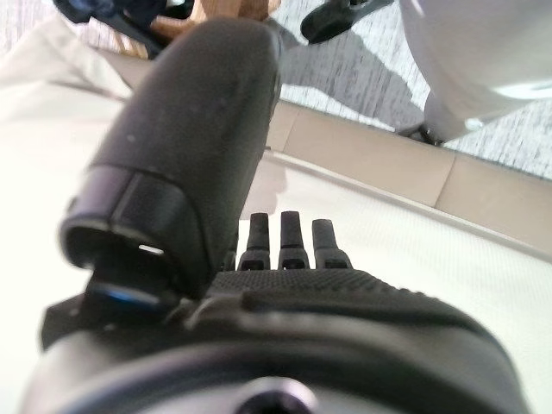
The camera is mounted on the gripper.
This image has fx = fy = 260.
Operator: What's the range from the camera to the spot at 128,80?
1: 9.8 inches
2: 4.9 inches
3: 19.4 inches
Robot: 3
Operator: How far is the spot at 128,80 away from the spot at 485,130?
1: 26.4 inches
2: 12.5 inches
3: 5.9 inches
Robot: 1
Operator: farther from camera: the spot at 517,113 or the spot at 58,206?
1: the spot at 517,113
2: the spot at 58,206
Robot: 1
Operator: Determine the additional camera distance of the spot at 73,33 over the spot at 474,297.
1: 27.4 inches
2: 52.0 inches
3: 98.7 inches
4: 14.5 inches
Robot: 4
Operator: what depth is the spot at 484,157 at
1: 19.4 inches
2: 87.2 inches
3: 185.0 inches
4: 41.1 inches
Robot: 1
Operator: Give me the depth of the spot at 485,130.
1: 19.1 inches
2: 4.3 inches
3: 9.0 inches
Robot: 1
